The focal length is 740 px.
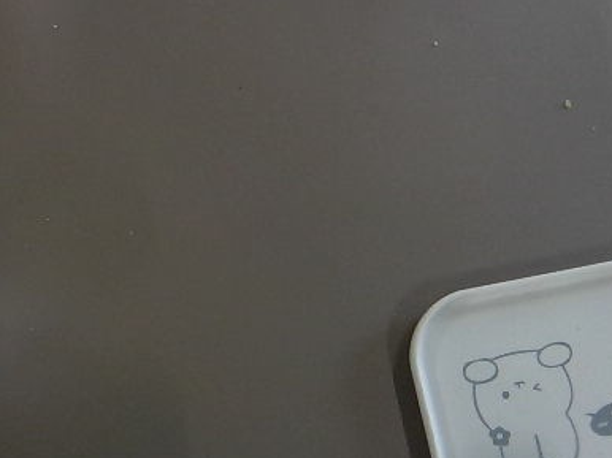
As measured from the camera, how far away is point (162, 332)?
1.173ft

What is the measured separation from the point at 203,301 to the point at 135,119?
0.099m

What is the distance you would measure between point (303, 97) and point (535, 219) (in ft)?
0.457

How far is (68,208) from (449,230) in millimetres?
196

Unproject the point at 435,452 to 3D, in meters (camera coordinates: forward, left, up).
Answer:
(0.367, -0.062, -0.108)

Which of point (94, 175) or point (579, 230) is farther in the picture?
point (579, 230)

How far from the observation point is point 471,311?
391 mm

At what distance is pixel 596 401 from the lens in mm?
398

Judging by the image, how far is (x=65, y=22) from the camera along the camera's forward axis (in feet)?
1.214

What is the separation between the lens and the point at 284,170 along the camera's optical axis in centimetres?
38.3

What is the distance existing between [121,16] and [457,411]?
10.45 inches

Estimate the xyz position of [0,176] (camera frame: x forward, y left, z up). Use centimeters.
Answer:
(35.2, 15.1, 2.6)

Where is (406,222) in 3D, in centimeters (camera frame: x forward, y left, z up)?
(39.3, -5.2, 0.3)

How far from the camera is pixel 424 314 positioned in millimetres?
385

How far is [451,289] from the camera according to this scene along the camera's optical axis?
39.2cm

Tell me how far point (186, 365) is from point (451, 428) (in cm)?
13.6

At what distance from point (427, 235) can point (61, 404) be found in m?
0.203

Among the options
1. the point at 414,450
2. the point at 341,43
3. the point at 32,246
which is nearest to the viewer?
the point at 32,246

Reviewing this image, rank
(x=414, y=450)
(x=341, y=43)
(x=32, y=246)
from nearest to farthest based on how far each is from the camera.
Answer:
1. (x=32, y=246)
2. (x=414, y=450)
3. (x=341, y=43)

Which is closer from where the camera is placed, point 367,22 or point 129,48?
point 129,48

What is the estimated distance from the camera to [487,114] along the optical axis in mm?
411

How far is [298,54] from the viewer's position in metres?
0.394

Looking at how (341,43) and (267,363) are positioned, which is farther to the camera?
(341,43)
